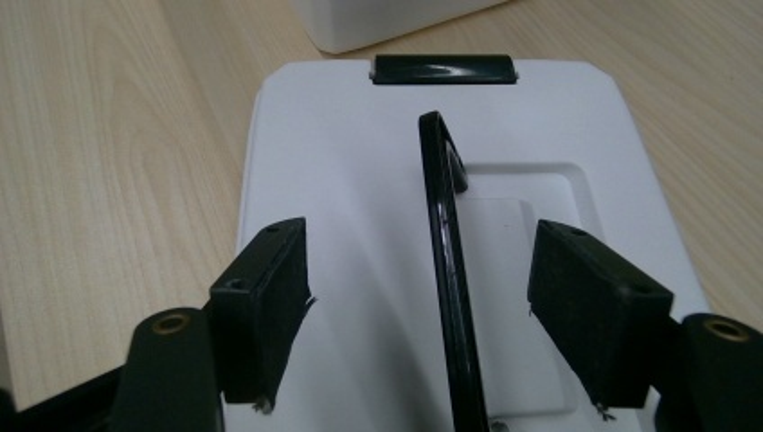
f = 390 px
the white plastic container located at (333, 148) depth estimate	17cm
